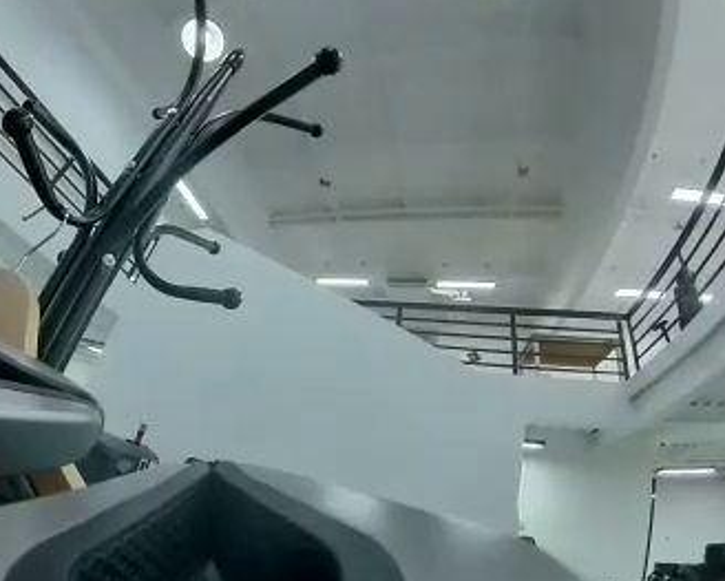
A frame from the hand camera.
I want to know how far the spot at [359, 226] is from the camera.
21.2ft
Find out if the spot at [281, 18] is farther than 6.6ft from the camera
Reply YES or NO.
YES
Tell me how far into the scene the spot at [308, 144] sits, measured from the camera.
17.0ft
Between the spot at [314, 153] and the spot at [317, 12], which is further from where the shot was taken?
The spot at [314, 153]
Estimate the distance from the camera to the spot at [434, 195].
19.9ft
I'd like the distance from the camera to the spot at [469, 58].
13.2ft
